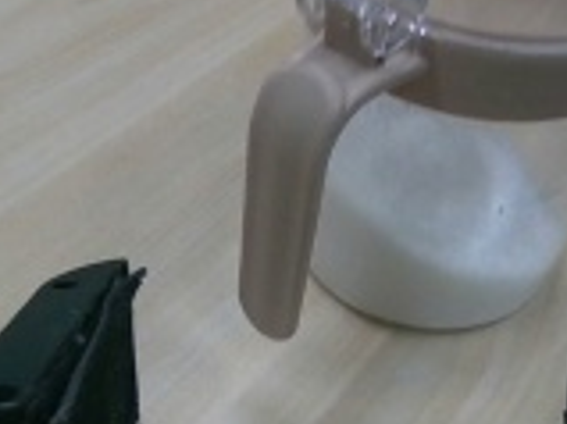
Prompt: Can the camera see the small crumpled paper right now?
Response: No.

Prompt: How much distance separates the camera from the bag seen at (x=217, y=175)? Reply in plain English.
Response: I don't see the bag anywhere in the frame.

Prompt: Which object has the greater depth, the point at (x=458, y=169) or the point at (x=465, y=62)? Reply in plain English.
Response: It's the point at (x=458, y=169).

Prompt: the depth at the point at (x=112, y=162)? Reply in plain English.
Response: That's 25.4 centimetres.

